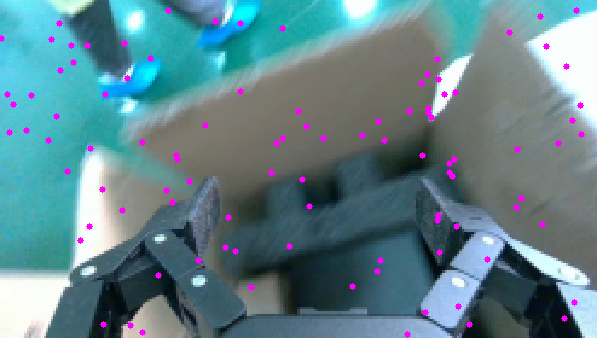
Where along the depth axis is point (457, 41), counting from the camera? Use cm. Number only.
43.1
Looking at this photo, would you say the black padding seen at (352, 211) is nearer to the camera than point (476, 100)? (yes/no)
No.
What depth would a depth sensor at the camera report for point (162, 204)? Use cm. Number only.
28.6
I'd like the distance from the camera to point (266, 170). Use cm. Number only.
32.7
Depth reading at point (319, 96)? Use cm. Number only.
25.6
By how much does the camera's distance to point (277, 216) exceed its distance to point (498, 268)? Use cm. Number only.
22.4
